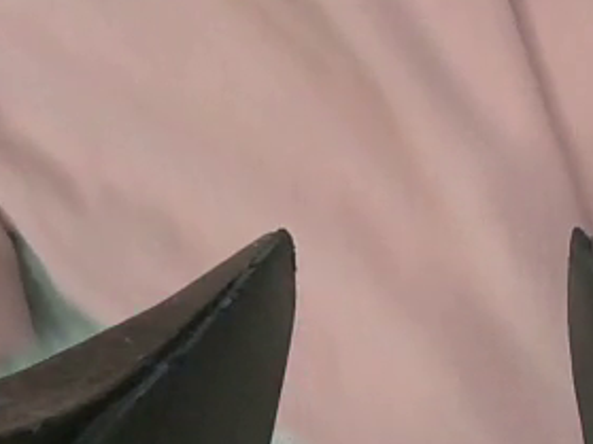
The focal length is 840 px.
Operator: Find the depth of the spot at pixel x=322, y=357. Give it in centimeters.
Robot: About 27.7 centimeters
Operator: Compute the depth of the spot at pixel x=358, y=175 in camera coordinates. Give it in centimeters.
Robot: About 25.6 centimeters
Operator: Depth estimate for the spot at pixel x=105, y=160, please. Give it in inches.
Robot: About 10.9 inches
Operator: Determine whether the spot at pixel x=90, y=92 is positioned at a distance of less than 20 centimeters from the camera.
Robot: Nope
